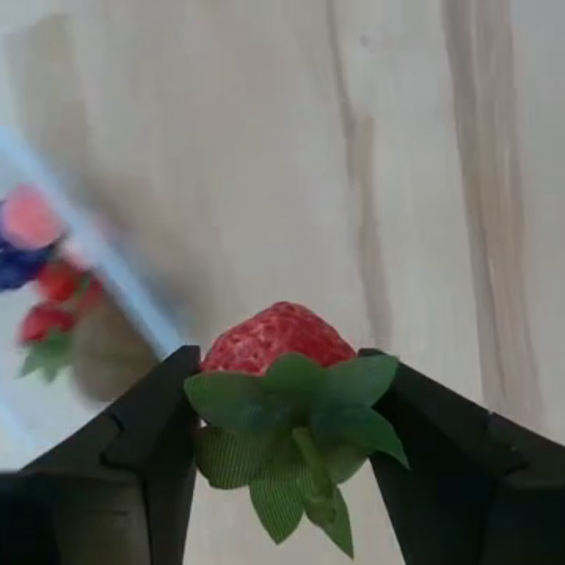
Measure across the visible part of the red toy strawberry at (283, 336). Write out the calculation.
Actual span ~ 2.5 cm
Endpoints: (211, 347), (335, 329)
Apparent span = sqrt((335 - 211)**2 + (347 - 329)**2) = 125 px
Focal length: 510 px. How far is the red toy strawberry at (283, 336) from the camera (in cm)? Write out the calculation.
Depth = focal length * actual span / apparent span = 510 * 2.5 / 125 = 10.2 cm
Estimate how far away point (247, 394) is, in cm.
8.2
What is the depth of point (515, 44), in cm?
19.8
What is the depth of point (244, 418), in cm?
8.4
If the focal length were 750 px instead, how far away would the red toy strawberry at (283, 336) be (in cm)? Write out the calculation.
Depth = focal length * actual span / apparent span = 750 * 2.5 / 125 = 15.0 cm
